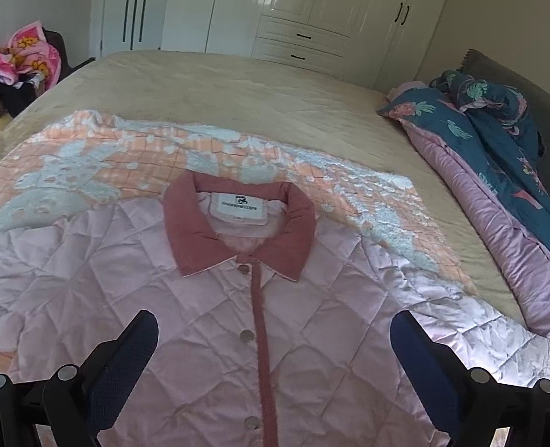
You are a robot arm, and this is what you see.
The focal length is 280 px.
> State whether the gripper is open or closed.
The gripper is open.
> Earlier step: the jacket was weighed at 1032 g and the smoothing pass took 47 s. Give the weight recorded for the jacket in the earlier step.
The jacket was weighed at 1032 g.
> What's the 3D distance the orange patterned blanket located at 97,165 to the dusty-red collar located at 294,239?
My estimate is 0.402 meters.
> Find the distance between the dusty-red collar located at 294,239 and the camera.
Somewhere near 0.402 meters.
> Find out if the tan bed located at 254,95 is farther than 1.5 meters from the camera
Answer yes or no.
no
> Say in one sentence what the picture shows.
A pink quilted jacket is laid out flat on a bed, with black gripper fingers on either side of the view.
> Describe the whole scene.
A pale pink quilted jacket with a dusty-red collar and front strip lies spread out on an orange and pale blue patterned cloth on a bed with a tan cover. A folded teal and lilac quilt rests to the right near a grey headboard, and white cabinets stand in the background. Black gripper fingers come in at the lower left and lower right.
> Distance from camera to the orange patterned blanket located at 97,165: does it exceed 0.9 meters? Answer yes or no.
no
